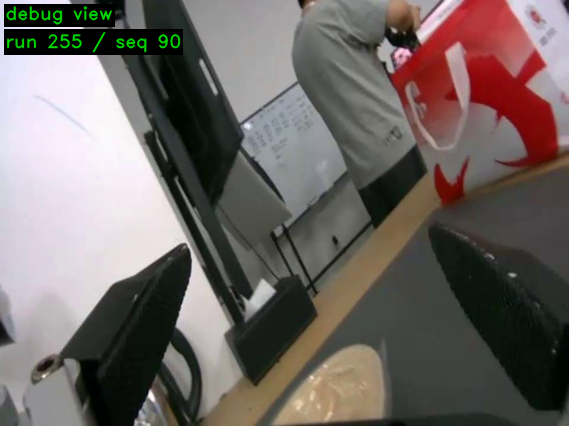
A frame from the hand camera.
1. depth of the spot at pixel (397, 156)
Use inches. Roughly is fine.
About 49in
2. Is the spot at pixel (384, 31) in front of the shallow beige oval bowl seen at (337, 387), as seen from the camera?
No
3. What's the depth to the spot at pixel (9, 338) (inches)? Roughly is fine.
About 18in
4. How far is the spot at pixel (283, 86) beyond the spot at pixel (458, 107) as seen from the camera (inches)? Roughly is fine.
About 100in
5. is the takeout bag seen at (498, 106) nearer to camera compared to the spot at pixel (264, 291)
Yes
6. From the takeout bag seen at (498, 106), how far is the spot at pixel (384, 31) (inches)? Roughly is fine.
About 30in
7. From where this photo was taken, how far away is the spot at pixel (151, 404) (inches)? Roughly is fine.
About 22in
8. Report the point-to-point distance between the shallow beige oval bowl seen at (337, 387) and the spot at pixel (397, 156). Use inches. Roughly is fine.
About 42in
